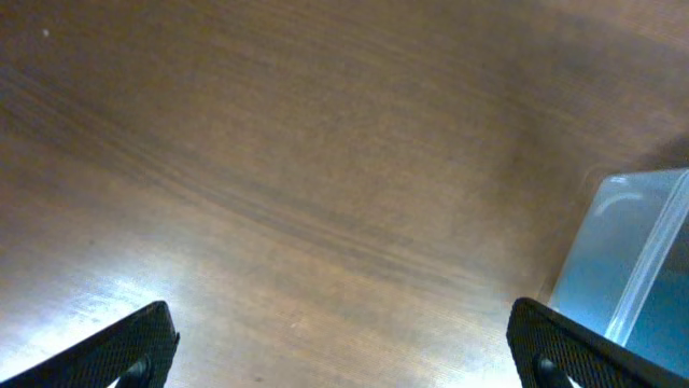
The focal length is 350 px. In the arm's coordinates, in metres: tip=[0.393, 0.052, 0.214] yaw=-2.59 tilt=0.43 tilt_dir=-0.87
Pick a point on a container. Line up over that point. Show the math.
Container: at (620, 292)
Where the gripper would land: (360, 224)
Gap right in the picture: about 0.158 m
Gap up in the picture: about -0.026 m
Picture right, in the arm's axes = (cos(yaw), sin(yaw)) = (cos(-2.59), sin(-2.59)) = (-0.852, -0.524)
Picture up, in the arm's axes = (-sin(yaw), cos(yaw)) = (0.524, -0.852)
Move = gap right * picture right + gap up * picture up = 0.158 * (-0.852, -0.524) + (-0.026) * (0.524, -0.852) = (-0.148, -0.061) m
New position = tip + move = (0.393, 0.052) + (-0.148, -0.061) = (0.245, -0.009) m
Length of the move = sqrt((-0.148)^2 + (-0.061)^2) = 0.160 m
Lined up already (within 0.02 m)? 0.160 >= 0.02, so no
